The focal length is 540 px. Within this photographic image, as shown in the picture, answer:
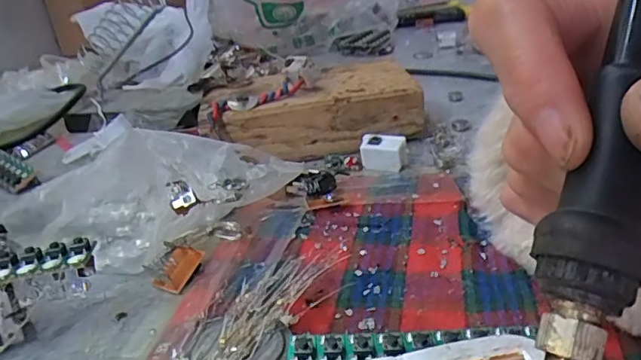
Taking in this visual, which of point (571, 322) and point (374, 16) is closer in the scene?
point (571, 322)

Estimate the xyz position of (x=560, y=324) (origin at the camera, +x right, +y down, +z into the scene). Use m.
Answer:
(0.049, 0.030, 0.112)

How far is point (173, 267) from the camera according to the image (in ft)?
0.805

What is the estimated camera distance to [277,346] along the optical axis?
0.185 m

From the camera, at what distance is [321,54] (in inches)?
24.44

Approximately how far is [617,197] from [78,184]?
26.4 cm

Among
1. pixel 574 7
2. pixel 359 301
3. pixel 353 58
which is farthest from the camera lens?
pixel 353 58

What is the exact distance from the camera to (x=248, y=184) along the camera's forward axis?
0.890ft

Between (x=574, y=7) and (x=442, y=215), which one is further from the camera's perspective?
(x=442, y=215)

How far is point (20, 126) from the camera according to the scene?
431mm

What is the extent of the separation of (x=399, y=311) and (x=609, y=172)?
11.3 cm

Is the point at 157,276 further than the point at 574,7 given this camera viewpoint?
Yes

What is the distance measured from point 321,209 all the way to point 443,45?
37.7 cm

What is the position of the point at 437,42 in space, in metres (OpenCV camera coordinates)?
(0.131, -0.154, 0.607)

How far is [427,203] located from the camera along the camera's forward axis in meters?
0.282

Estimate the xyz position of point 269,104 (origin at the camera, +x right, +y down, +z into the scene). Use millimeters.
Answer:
(-32, -48, 343)

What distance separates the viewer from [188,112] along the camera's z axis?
0.429 m

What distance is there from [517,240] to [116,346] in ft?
0.530

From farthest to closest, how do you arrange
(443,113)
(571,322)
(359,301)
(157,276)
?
(443,113) > (157,276) > (359,301) > (571,322)

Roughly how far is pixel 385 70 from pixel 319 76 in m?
0.062

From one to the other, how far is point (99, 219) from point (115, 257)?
0.036m

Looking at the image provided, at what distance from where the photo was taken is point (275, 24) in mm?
581

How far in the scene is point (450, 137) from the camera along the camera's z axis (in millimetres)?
369
